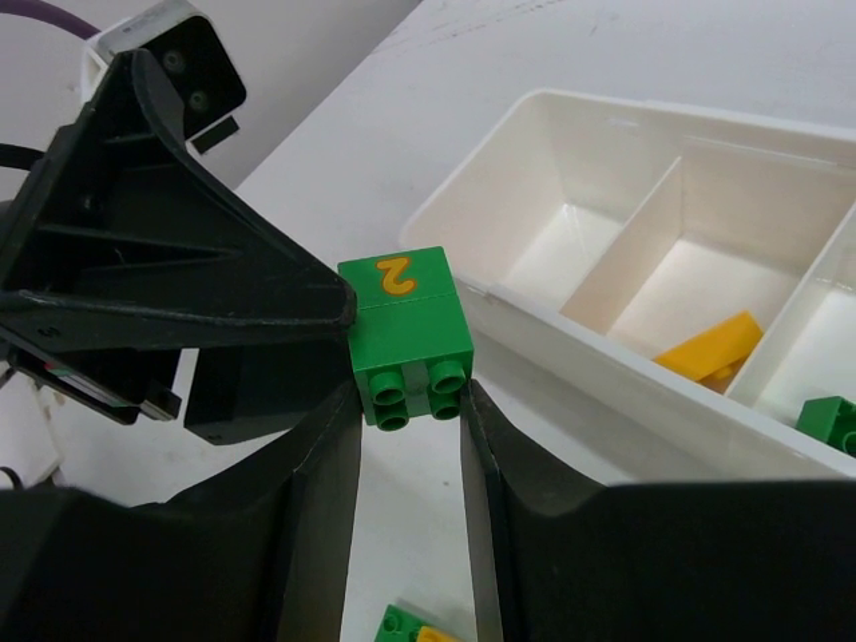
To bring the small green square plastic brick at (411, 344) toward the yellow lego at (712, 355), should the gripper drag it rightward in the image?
yes
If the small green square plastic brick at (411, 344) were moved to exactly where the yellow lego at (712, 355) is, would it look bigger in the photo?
no
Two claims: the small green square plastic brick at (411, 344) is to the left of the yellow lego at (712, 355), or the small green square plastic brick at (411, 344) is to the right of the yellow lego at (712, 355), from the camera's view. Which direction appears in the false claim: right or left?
right
